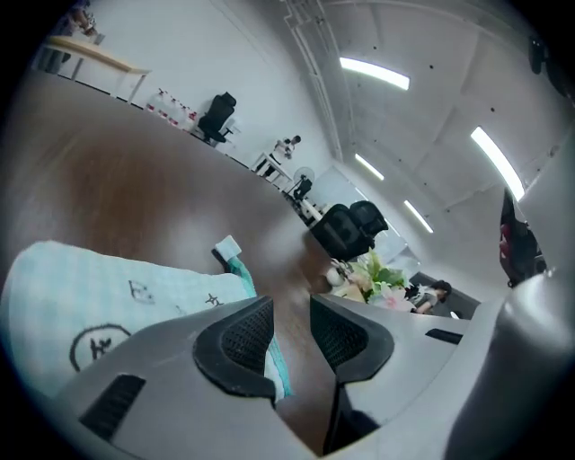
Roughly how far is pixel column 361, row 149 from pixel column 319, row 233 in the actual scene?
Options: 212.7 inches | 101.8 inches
212.7 inches
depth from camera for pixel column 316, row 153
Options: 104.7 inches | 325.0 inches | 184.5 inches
184.5 inches
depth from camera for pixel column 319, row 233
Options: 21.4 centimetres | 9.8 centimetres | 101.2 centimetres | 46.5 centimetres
101.2 centimetres
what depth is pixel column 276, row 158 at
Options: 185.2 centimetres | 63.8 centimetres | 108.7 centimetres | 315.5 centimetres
315.5 centimetres
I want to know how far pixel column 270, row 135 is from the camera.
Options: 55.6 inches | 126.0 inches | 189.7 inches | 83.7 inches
126.0 inches
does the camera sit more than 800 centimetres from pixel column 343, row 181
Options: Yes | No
No
